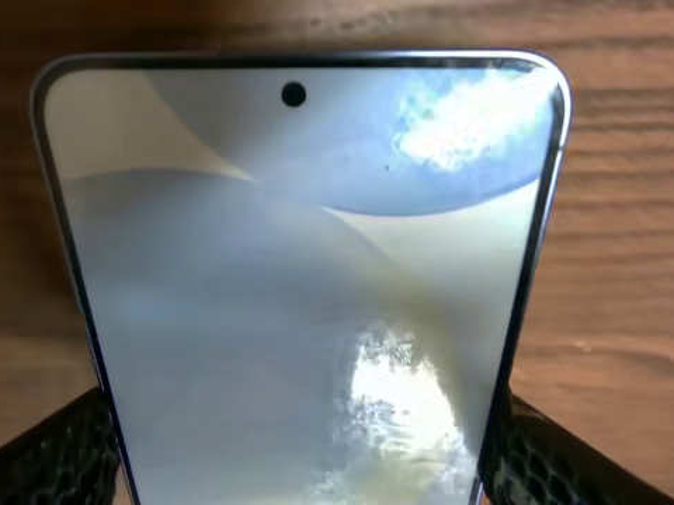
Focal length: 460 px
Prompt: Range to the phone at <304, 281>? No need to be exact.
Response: About 8 cm.

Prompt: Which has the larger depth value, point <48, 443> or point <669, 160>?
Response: Point <669, 160>.

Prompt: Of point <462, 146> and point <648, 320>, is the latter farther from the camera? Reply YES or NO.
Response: YES.

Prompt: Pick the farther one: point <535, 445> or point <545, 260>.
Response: Point <545, 260>.

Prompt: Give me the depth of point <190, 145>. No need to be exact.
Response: About 7 cm.

